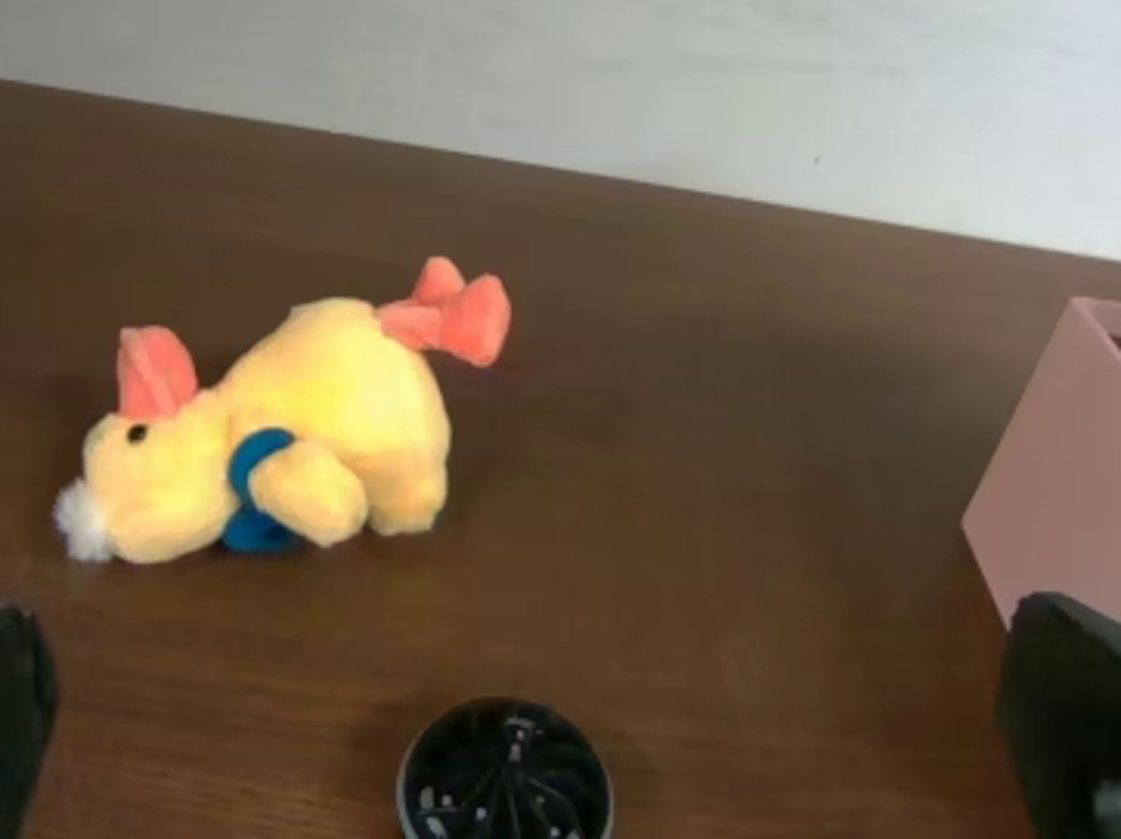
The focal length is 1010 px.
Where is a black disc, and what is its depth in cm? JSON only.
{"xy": [506, 787], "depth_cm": 23.6}
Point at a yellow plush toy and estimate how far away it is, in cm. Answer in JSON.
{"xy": [258, 462], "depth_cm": 30.0}
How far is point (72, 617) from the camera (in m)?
0.290
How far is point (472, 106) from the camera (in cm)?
60.2
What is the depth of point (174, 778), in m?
0.252
